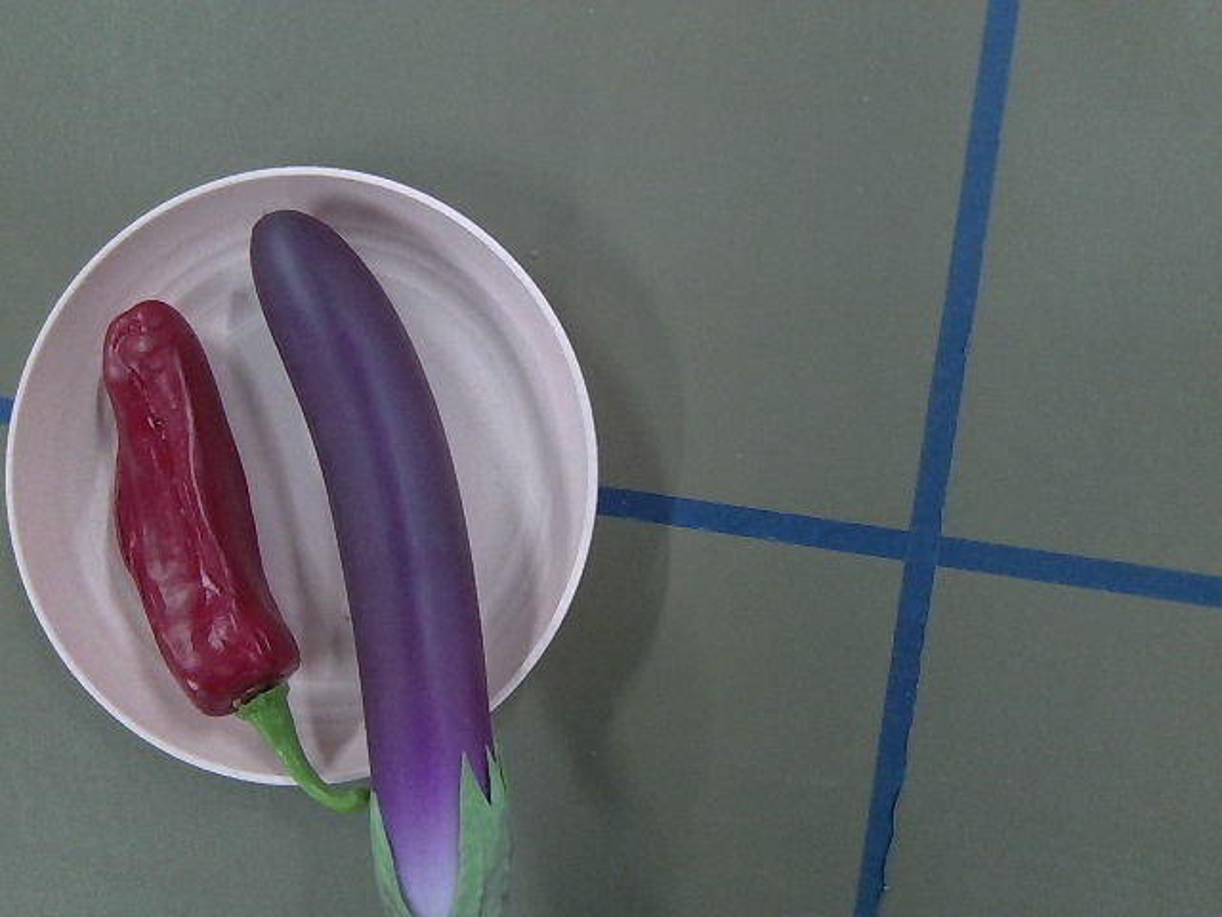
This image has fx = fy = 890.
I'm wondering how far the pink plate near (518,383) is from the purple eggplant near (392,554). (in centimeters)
Roughly 7.5cm.
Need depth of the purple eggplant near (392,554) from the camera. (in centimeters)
Roughly 25.8cm.
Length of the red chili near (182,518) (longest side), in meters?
Roughly 0.133m.
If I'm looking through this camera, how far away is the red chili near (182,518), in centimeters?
Roughly 28.1cm.
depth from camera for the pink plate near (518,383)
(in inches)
Roughly 11.8in.
